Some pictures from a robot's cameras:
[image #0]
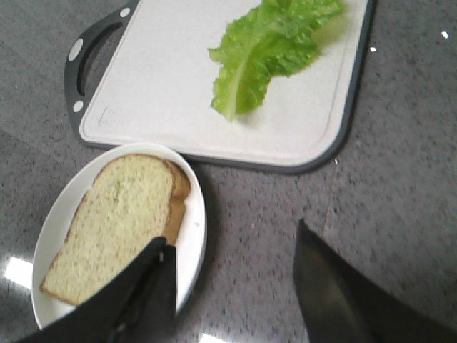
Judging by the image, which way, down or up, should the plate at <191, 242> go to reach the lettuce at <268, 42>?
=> Up
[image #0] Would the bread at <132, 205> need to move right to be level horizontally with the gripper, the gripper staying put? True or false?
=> True
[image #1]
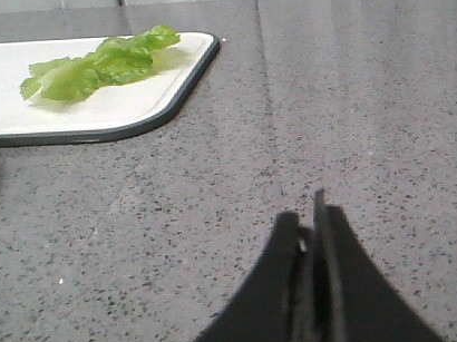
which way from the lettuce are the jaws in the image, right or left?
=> Right
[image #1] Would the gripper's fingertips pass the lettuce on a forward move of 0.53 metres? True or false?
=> True
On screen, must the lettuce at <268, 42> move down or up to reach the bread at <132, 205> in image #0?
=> Down
